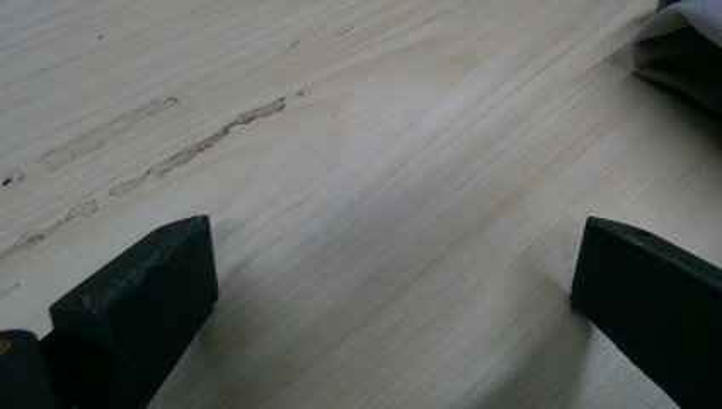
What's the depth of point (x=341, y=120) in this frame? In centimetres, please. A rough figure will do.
Around 13 centimetres
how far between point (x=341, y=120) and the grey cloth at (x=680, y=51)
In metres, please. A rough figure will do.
Around 0.12 metres
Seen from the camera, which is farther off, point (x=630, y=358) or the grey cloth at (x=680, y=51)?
The grey cloth at (x=680, y=51)
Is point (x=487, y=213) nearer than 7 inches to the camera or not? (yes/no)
Yes
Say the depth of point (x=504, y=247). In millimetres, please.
Around 108 millimetres
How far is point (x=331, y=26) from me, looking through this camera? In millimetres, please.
Around 147 millimetres
